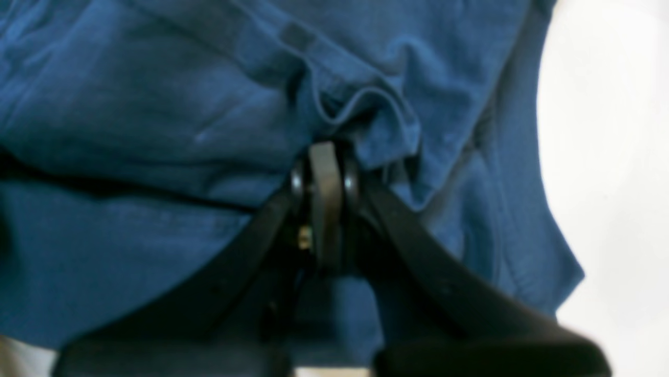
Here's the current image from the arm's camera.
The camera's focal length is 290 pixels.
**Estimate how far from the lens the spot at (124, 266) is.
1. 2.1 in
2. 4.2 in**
2. 4.2 in

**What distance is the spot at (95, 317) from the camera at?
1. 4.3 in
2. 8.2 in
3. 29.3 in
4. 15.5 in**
1. 4.3 in

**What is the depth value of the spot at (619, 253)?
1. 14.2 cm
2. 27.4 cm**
1. 14.2 cm

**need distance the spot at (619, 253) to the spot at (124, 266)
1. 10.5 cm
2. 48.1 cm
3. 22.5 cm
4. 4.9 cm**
3. 22.5 cm

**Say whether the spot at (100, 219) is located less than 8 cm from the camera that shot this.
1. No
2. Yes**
1. No

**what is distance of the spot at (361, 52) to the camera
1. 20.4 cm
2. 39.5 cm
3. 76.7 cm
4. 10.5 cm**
4. 10.5 cm

